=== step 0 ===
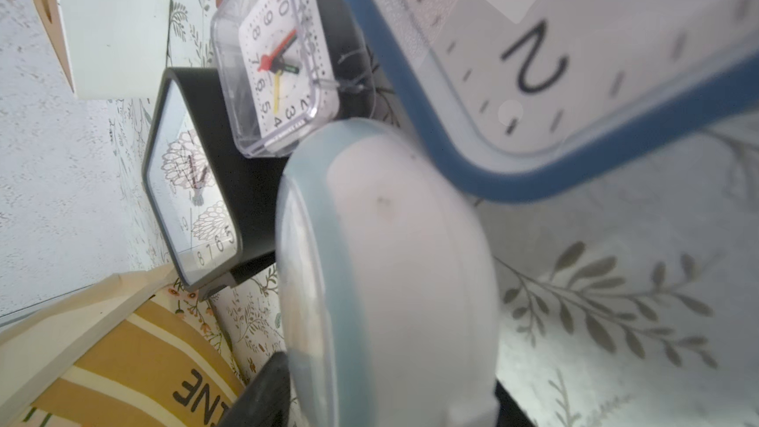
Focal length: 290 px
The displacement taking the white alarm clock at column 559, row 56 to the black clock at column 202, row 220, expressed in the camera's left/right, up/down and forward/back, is 149 mm to the left, 36 mm down and 143 mm forward.
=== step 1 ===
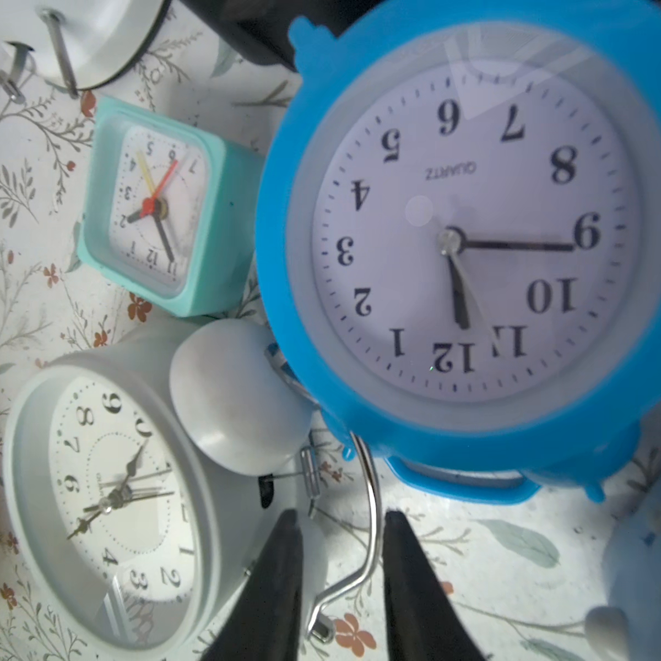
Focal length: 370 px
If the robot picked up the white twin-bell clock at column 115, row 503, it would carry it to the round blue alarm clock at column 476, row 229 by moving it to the right in the frame.
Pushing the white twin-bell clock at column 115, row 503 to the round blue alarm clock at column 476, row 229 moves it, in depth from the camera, closer
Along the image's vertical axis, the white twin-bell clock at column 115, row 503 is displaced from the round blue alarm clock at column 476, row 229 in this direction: down.
